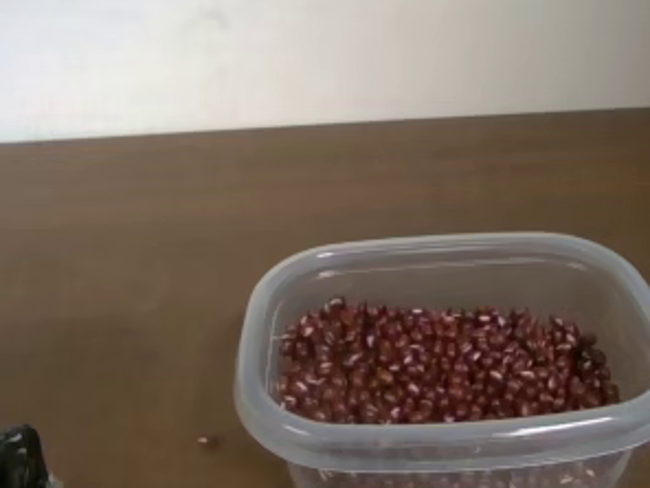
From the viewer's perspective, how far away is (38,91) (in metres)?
0.616

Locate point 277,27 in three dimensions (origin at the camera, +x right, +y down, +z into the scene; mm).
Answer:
(-37, -178, 582)

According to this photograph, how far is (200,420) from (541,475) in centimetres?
16.4

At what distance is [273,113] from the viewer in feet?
2.038

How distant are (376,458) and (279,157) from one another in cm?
37.9

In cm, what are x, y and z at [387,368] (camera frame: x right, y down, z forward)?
(2.6, 5.0, 28.9)

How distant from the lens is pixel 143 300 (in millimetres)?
428

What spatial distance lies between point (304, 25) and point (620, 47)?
0.886 feet

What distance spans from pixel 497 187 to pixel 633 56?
7.98 inches

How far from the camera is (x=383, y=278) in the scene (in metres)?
0.318

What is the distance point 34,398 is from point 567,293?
0.852ft

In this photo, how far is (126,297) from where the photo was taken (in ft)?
1.414

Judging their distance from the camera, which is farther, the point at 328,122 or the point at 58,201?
the point at 328,122

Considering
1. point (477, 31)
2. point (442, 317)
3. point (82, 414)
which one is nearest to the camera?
point (442, 317)

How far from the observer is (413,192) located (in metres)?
0.509

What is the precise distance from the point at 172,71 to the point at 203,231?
0.184 meters

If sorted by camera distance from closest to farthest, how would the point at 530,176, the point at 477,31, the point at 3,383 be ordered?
the point at 3,383, the point at 530,176, the point at 477,31

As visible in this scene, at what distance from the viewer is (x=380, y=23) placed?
577mm

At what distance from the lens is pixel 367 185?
52.4 centimetres

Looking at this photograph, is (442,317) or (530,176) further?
(530,176)

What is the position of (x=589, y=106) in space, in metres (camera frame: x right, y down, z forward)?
(0.237, -0.122, 0.610)

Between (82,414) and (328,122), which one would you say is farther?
(328,122)

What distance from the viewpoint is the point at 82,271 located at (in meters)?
0.458
